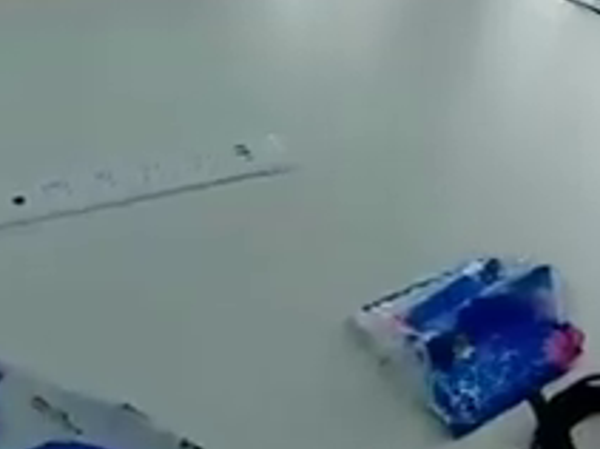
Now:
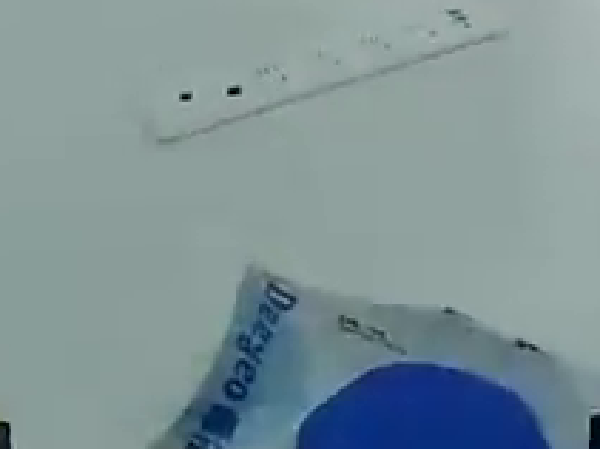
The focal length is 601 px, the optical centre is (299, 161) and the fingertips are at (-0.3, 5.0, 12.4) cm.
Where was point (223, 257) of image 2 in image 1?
out of view
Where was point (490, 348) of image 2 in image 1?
[158, 444]
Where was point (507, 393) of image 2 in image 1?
out of view
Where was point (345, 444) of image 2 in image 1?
out of view
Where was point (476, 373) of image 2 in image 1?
out of view
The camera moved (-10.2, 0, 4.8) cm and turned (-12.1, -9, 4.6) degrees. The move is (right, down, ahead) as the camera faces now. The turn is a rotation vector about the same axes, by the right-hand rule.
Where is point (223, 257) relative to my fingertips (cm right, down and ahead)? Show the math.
In image 1: out of view, so can't triangulate
Depth ≈ 31.1 cm
Right of the camera = (x - centre x) · depth / focal length = (223 - 299) · 31.1 / 601 = -3.9 cm
Down from the camera = (y - centre y) · depth / focal length = (257 - 161) · 31.1 / 601 = 5.0 cm
From the fingertips = (right, down, depth) - fingertips = (-3.9, 5.0, 31.1) - (-0.3, 5.0, 12.4) = (-3.6, 0.0, 18.7) cm
Between the fingers? no
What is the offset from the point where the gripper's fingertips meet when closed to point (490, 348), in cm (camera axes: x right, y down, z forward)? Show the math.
In image 1: (158, 444)
Lens distortion: too large to triangulate
Depth ≈ 25.0 cm
Right of the camera ≈ 8.5 cm
Down from the camera ≈ 8.3 cm
From the fingertips = (right, down, depth) - fingertips = (8.5, 8.3, 25.0) - (-0.3, 5.0, 12.4) = (8.8, 3.3, 12.6) cm
Between the fingers? no
